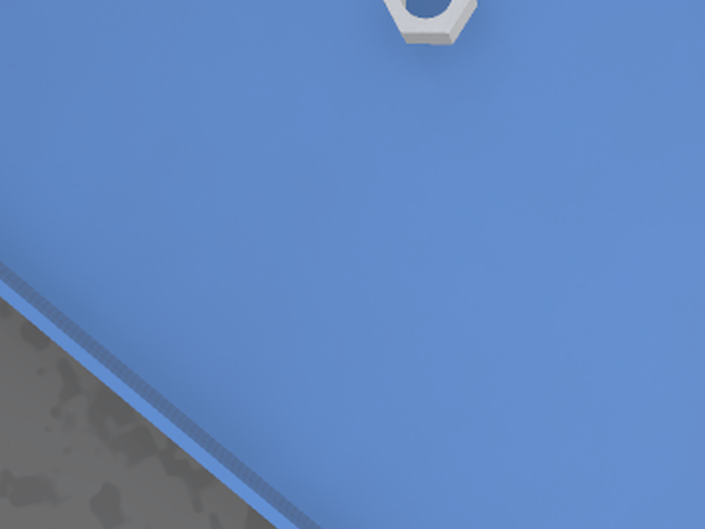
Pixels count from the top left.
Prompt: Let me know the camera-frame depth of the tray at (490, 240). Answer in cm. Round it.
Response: 23 centimetres

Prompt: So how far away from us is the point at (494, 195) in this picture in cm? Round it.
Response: 23 centimetres

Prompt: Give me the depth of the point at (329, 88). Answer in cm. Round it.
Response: 23 centimetres

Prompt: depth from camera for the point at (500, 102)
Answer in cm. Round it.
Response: 23 centimetres

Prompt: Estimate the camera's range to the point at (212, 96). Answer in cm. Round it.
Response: 24 centimetres

